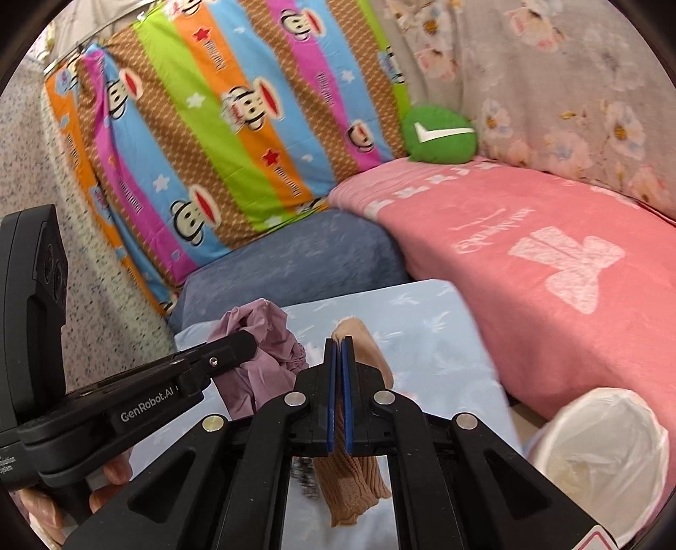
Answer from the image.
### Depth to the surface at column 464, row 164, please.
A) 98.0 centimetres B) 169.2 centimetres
A

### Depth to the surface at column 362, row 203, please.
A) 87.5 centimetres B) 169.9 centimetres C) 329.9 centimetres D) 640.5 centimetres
A

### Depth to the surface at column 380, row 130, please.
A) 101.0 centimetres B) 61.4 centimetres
A

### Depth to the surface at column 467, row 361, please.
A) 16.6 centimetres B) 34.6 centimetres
B

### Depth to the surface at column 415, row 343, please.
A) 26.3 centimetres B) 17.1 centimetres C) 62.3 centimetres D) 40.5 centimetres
D

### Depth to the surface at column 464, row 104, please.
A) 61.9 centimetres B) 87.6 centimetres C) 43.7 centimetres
B

